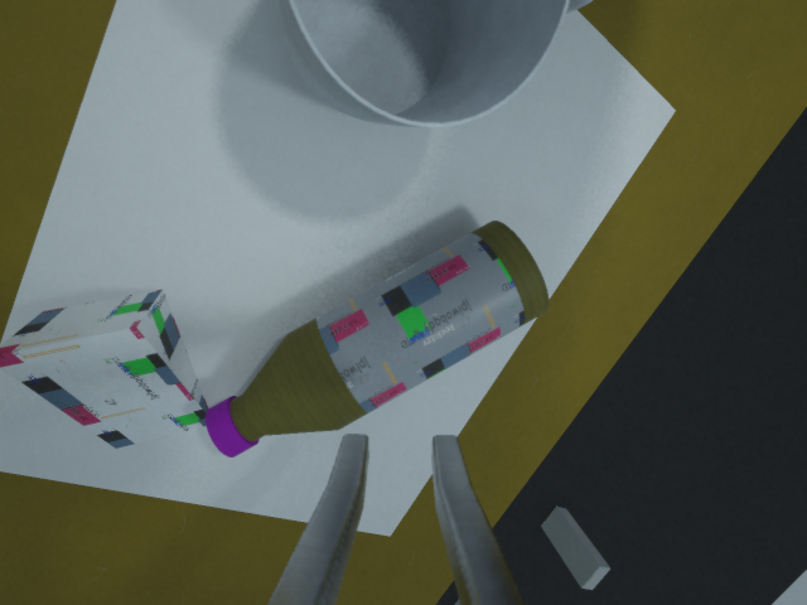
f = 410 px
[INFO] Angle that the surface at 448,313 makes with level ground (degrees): 25°
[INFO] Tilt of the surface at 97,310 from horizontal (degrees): 90°
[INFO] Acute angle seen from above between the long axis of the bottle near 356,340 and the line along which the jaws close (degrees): 26°
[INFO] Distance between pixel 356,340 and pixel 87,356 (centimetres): 11.8 centimeters
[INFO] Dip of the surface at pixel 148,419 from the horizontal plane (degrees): 27°
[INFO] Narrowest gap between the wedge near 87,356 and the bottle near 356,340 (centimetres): 1.1 centimeters
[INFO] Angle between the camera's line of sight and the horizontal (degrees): 62°
